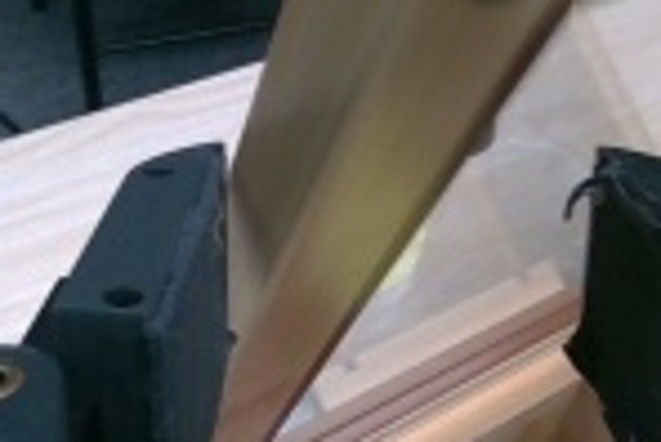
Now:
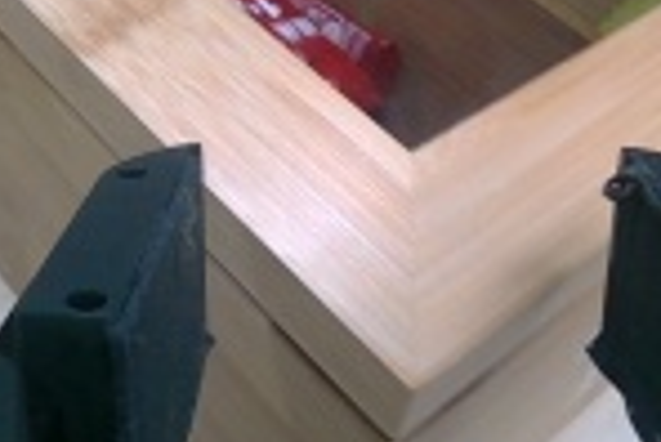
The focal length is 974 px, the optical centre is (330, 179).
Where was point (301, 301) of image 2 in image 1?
out of view
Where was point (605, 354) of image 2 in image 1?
on the gripper
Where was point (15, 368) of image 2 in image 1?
on the gripper
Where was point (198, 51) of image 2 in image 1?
out of view
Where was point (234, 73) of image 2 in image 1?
out of view
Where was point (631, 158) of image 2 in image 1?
on the gripper
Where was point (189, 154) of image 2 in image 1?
on the gripper
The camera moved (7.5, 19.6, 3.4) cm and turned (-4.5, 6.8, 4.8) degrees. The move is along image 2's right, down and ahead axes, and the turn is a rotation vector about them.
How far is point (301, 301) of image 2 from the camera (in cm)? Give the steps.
Same point in image 1: out of view, so can't triangulate
Depth ~ 10.6 cm
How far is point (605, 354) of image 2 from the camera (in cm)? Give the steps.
Same point in image 1: it moves with the camera, so can't triangulate
Depth ~ 10.0 cm
